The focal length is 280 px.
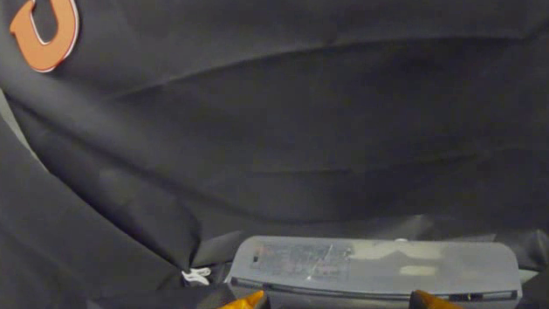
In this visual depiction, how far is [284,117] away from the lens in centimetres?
54.2

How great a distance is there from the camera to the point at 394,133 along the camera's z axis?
1.700ft

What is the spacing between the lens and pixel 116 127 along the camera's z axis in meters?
0.650

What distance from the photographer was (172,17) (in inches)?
15.65

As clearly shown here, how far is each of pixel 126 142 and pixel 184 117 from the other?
0.779 feet

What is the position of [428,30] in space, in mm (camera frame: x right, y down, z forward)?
(208, -220, 331)

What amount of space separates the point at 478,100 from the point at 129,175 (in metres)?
0.950

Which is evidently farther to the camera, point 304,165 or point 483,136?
point 304,165

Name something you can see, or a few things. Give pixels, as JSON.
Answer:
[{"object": "small white tie", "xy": [197, 275]}]

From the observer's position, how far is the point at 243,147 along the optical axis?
0.637 m

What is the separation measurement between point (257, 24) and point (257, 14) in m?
0.019

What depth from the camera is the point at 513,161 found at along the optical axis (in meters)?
0.487

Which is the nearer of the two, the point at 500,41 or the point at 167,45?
the point at 500,41

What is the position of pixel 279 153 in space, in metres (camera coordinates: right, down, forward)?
(0.011, -0.004, 0.631)

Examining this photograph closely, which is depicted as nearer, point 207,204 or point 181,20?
point 181,20

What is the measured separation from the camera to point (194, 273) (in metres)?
1.110

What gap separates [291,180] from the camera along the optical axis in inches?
27.94

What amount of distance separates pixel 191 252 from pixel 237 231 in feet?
0.868
